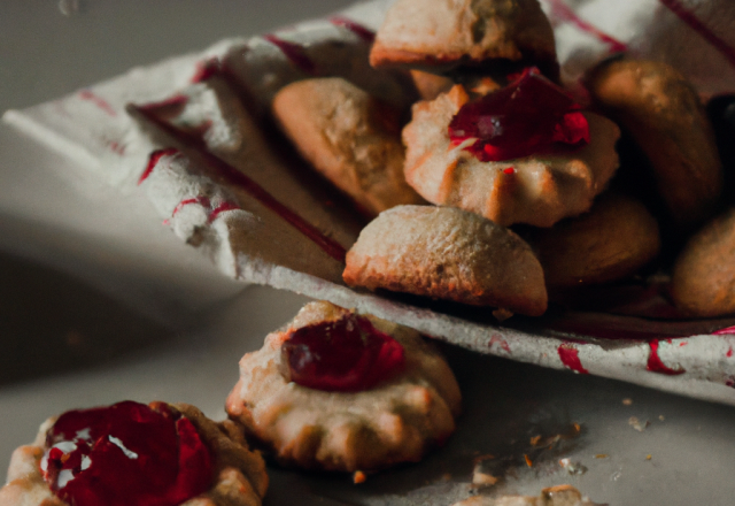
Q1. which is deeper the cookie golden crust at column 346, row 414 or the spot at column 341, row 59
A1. spot at column 341, row 59

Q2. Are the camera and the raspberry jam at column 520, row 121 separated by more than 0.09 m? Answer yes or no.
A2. Yes

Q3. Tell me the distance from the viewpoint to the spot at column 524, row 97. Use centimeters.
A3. 20.1

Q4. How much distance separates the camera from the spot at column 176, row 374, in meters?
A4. 0.192

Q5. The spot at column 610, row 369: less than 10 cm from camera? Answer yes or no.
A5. No

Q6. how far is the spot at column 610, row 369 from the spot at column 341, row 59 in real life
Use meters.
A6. 0.121

